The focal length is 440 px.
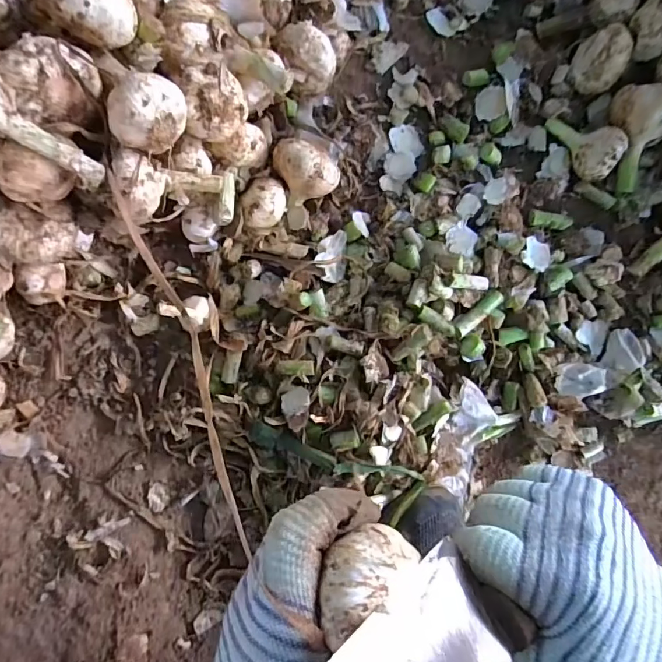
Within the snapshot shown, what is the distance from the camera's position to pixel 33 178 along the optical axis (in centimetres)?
29.0

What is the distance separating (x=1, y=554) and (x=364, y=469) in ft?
1.139

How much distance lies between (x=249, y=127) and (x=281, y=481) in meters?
0.322

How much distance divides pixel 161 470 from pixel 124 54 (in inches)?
13.98

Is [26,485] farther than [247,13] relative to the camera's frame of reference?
Yes

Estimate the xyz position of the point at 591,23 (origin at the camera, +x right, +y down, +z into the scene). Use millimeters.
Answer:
(260, -307, 442)

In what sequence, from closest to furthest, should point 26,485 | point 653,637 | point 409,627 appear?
1. point 409,627
2. point 653,637
3. point 26,485

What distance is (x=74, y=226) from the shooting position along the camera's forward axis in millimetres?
343

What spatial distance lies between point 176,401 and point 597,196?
471mm

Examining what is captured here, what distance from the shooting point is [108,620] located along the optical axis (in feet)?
1.372

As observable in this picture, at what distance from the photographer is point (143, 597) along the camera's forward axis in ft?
1.377

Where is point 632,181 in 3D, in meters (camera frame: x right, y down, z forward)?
(0.307, -0.152, 0.452)

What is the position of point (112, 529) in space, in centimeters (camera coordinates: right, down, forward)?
(-20.7, 18.8, 42.0)

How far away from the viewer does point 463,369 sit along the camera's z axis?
46.8 cm

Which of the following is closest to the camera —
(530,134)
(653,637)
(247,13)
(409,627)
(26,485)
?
(409,627)

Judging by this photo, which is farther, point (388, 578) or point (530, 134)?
point (530, 134)

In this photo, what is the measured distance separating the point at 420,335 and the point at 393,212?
13.2 centimetres

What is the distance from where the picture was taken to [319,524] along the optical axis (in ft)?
0.588

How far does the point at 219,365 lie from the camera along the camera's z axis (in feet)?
1.384

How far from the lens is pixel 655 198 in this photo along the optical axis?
0.448 meters

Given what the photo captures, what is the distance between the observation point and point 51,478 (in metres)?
0.419

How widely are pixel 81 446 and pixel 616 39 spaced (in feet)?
2.048
